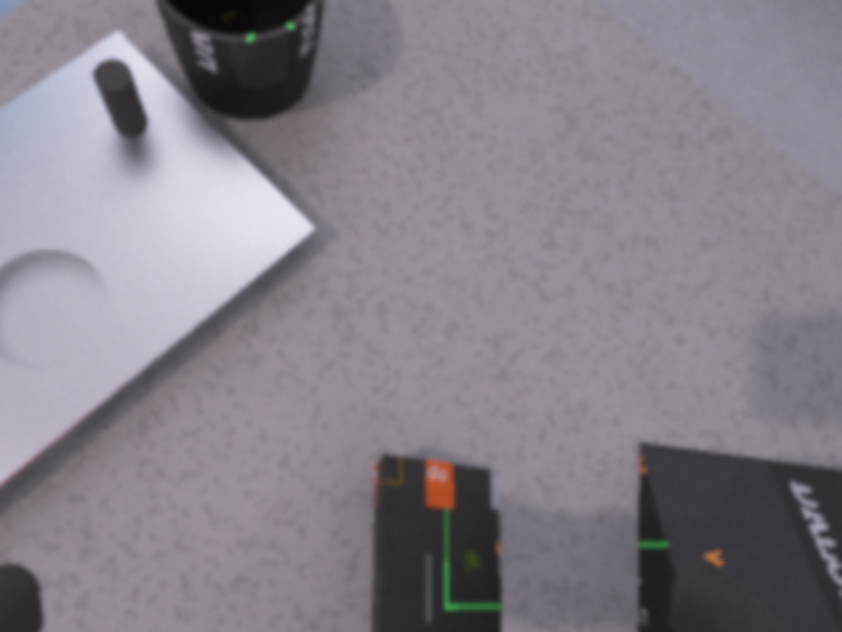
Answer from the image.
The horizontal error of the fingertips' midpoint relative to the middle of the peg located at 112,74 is 17 centimetres.
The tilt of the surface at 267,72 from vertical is 5°.
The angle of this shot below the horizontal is 68°.
